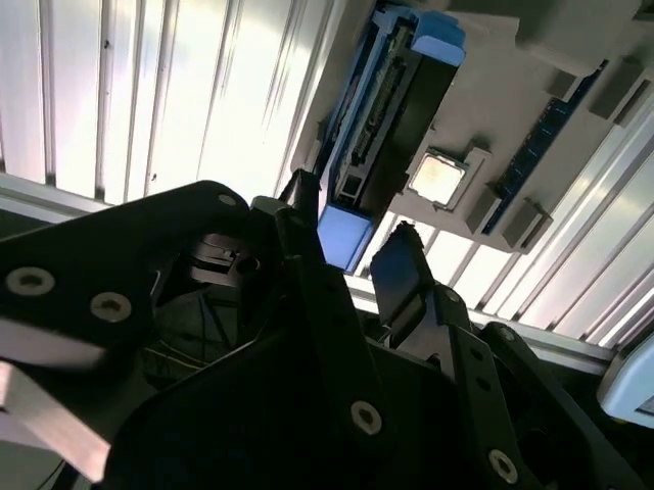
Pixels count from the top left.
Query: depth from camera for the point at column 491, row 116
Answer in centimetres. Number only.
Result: 28.9
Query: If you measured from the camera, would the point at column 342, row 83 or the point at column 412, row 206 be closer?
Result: point at column 342, row 83
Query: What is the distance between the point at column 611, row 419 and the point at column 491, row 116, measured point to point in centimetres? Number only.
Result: 41.2
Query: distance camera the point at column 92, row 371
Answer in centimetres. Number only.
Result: 6.1
